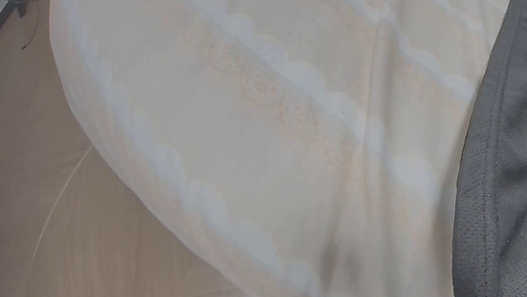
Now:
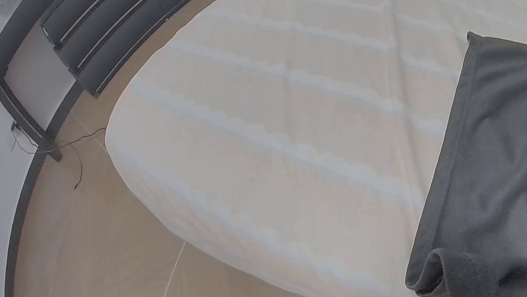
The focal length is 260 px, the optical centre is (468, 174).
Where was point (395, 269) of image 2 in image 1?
[305, 234]
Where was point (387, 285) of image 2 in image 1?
[283, 259]
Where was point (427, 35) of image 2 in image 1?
out of view
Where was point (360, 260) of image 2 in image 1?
[252, 204]
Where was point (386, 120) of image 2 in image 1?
[364, 27]
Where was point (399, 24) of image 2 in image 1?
out of view
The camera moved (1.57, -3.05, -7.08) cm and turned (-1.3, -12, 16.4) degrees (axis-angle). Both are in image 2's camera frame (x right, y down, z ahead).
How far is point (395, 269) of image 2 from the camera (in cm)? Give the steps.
Same point in image 1: (305, 234)
Lens distortion: too large to triangulate
Estimated depth ≈ 18.1 cm
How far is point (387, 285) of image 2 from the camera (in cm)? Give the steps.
Same point in image 1: (283, 259)
Lens distortion: too large to triangulate
Estimated depth ≈ 17.8 cm
